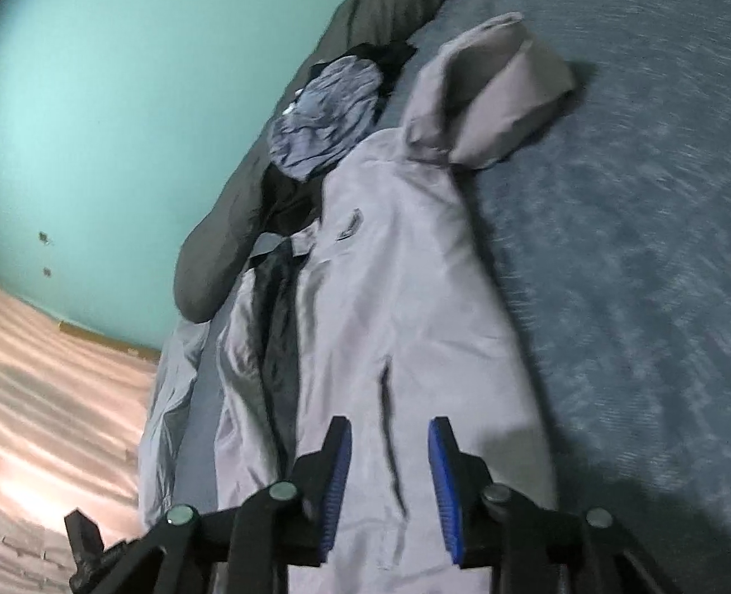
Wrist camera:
(1) depth of the surface at 205,446
Solution: Maybe 733 mm.
(2) I'd like to know the distance between the surface at 182,255 and the surface at 530,319.
Solution: They're about 1483 mm apart.
(3) When you look at this photo, can you tell me which of the two, the surface at 154,168 or the surface at 374,378, is positioned farther away from the camera that took it?
Solution: The surface at 154,168, I'd say.
(4) camera to the surface at 117,195 distance pls
Solution: About 1276 mm.
(5) Depth of the surface at 182,255 from the viewer?
Solution: It's roughly 1337 mm from the lens.
(6) Depth estimate for the surface at 492,222, please.
Solution: That's 239 mm.
(7) Quick one: depth of the surface at 530,319?
Solution: I'd say 175 mm.
